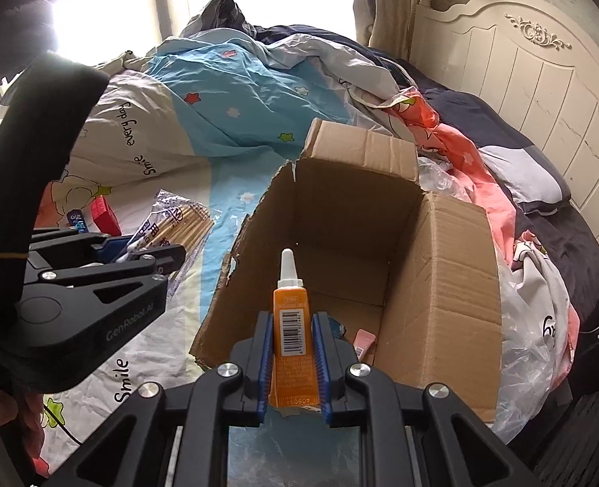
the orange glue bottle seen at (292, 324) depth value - 0.11 meters
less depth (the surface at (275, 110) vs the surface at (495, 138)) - The surface at (275, 110)
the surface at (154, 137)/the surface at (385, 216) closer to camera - The surface at (385, 216)
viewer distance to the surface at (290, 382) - 0.10 meters
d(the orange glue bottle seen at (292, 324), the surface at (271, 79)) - 0.54 meters
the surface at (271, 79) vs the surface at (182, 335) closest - The surface at (182, 335)
